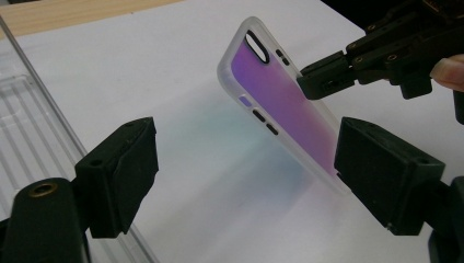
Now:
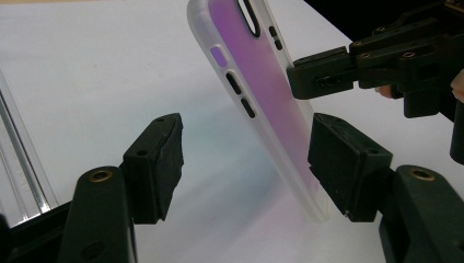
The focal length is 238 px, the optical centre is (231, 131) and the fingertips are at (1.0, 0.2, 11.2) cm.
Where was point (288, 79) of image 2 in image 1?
[299, 86]
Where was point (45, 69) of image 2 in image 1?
[77, 88]
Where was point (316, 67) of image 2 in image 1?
[320, 74]
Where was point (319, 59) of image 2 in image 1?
[321, 66]
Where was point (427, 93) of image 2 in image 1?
[416, 81]
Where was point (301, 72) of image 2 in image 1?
[309, 81]
